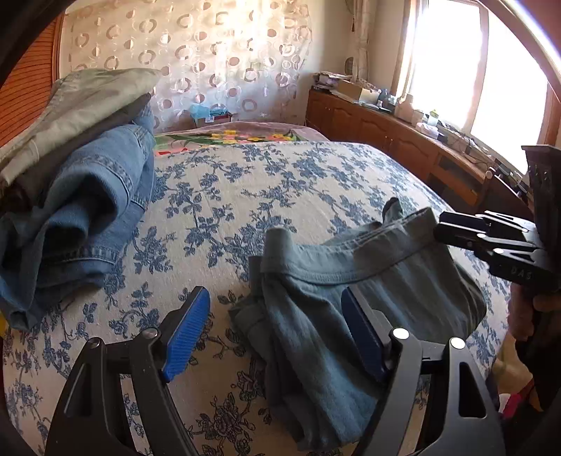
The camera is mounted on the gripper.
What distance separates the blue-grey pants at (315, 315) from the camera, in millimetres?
122 mm
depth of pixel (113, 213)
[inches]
3.8 in
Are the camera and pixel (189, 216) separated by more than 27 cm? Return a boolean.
false
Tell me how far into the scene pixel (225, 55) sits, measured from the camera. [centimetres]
138.9 cm
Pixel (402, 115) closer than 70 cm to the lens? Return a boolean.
false
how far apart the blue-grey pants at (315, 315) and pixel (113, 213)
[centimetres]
13.3 cm
